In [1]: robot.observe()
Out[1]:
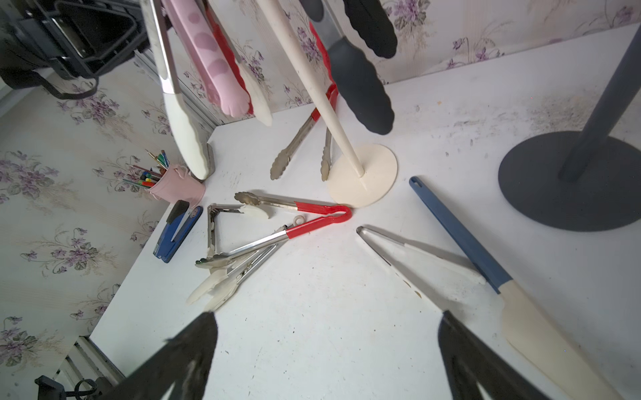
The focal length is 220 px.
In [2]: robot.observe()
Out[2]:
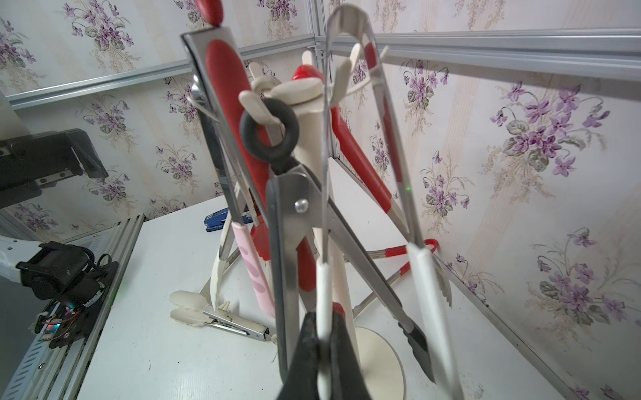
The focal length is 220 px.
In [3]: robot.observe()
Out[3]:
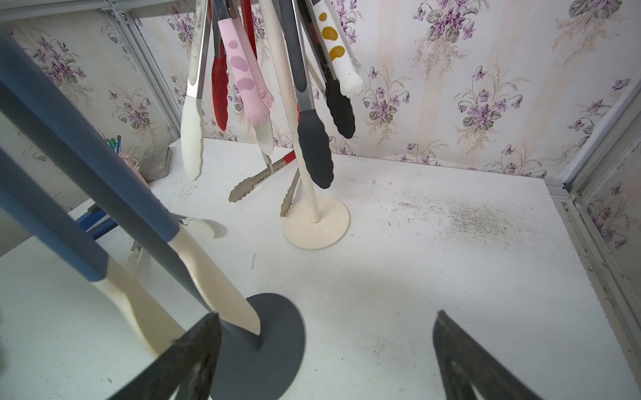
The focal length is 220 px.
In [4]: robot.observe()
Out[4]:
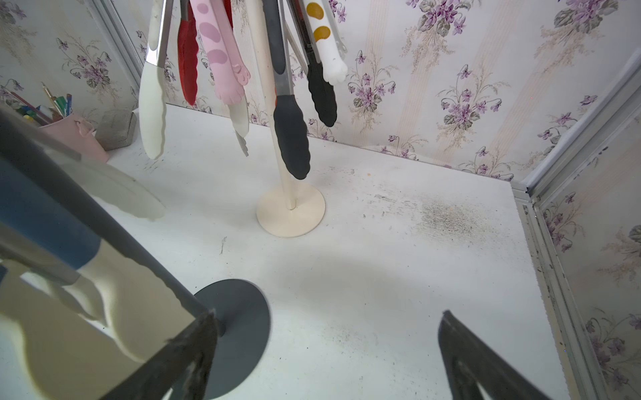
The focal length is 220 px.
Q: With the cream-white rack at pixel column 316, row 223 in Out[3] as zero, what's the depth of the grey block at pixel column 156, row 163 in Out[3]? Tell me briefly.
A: 213 mm more distance.
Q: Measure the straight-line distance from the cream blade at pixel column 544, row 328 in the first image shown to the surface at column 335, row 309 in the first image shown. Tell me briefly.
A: Around 228 mm.
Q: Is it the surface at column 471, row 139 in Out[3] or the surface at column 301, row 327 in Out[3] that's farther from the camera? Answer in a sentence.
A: My answer is the surface at column 471, row 139 in Out[3].
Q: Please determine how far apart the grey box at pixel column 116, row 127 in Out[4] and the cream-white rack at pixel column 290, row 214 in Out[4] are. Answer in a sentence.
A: The distance is about 569 mm.
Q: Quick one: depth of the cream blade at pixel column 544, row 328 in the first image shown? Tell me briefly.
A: Around 200 mm.
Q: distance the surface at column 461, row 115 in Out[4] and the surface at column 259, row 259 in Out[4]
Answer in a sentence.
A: That's roughly 531 mm.
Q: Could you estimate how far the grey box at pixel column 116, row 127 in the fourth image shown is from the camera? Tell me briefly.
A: Close to 614 mm.
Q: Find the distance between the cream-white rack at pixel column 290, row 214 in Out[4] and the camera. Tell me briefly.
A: Roughly 447 mm.
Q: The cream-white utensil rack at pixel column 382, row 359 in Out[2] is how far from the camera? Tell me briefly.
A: Roughly 368 mm from the viewpoint.
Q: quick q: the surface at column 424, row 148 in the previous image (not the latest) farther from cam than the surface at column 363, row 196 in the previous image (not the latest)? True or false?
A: true
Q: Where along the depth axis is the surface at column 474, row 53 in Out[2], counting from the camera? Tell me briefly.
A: Somewhere near 292 mm.
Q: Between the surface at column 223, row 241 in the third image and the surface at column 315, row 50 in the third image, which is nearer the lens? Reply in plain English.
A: The surface at column 315, row 50 in the third image, by the look of it.
